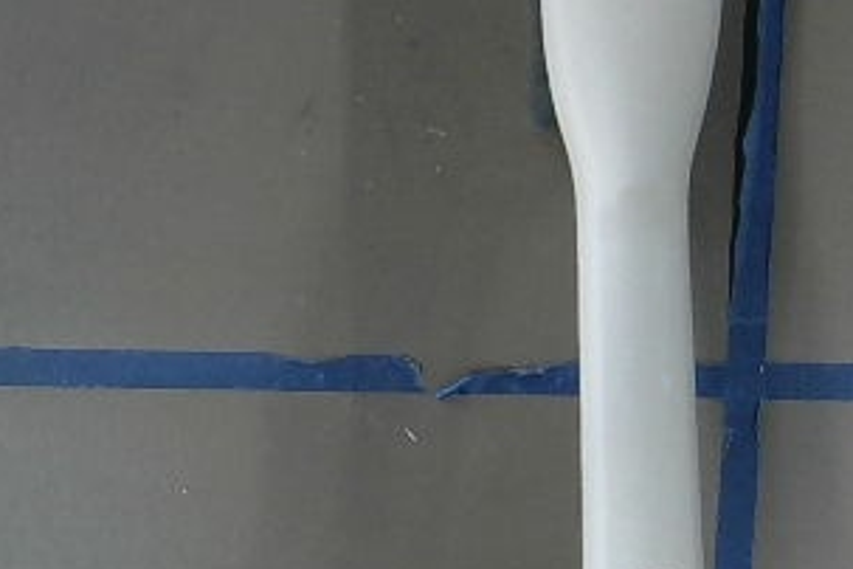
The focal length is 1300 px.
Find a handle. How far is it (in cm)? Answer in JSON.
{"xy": [637, 373], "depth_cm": 26.6}
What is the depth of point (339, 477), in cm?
34.1
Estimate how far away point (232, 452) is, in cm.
34.0
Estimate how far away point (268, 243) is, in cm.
33.2
